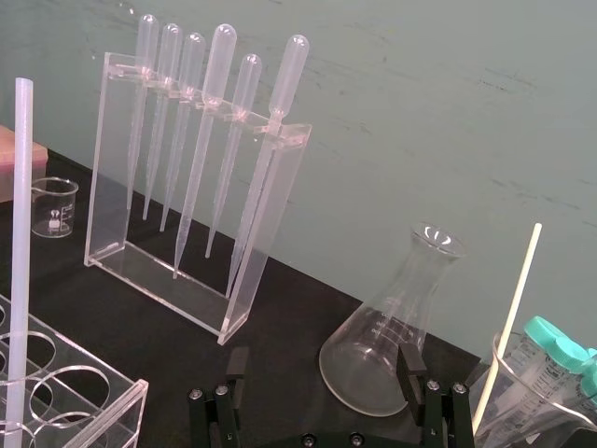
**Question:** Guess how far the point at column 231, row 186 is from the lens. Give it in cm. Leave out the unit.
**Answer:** 74.0

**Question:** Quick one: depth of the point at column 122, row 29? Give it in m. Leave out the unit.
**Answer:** 0.717

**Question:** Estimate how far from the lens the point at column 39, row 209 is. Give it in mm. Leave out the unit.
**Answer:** 342

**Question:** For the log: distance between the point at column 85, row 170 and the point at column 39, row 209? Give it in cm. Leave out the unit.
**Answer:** 18.1

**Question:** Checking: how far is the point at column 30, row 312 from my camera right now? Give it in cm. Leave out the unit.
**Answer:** 27.5

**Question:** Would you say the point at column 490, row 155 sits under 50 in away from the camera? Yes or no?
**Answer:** yes

